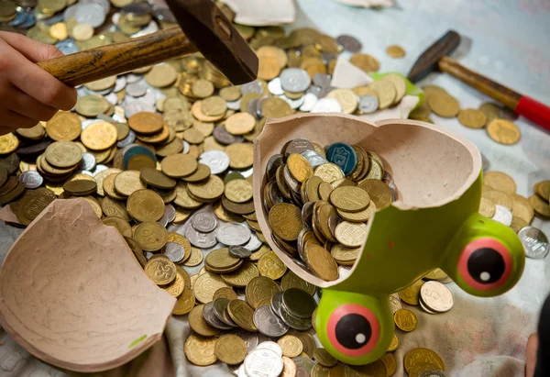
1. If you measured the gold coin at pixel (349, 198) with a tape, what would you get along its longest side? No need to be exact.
Approx. 2 cm
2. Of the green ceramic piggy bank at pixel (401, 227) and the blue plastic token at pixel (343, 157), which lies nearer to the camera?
The green ceramic piggy bank
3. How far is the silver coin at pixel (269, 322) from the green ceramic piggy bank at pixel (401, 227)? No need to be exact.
Approx. 11 cm
